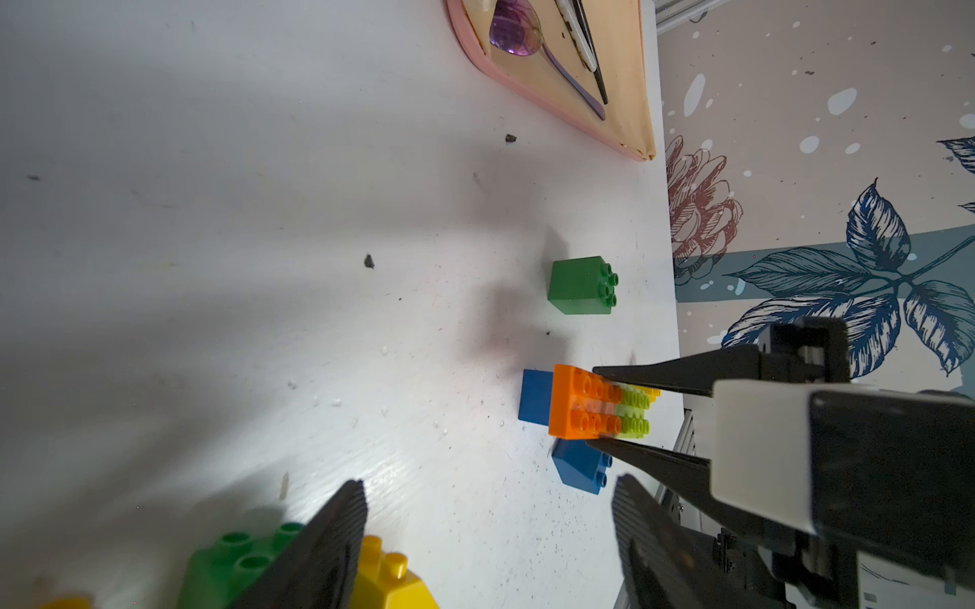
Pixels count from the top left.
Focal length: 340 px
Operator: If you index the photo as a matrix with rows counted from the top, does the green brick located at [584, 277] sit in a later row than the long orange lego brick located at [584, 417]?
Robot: no
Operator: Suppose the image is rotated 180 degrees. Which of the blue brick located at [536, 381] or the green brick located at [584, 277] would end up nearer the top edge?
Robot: the blue brick
